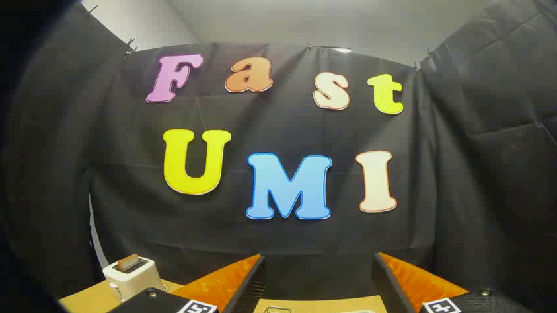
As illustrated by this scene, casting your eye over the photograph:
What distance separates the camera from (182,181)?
83.4cm

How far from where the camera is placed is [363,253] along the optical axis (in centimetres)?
72.0

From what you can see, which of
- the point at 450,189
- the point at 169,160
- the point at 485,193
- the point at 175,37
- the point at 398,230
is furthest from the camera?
the point at 175,37

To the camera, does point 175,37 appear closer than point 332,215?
No

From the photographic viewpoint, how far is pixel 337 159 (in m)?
0.836

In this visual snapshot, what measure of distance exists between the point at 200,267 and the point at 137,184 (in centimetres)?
50.2

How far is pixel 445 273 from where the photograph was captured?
0.528 meters

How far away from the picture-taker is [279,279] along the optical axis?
0.722 meters

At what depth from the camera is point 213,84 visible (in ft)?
3.094

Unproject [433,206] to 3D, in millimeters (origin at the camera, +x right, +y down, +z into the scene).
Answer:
(641, 236, 717)

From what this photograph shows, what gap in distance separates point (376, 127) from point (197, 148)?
2.534 feet

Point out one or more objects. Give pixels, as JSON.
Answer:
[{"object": "cream toaster", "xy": [131, 276]}]

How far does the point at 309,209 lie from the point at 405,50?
1.795 m

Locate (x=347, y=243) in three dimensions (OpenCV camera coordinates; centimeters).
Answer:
(25.7, 38.8, 73.9)

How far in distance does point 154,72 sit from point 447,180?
5.125 feet

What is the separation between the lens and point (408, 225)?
2.391ft

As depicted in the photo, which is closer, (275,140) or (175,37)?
(275,140)

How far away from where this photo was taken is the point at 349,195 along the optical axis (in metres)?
0.792
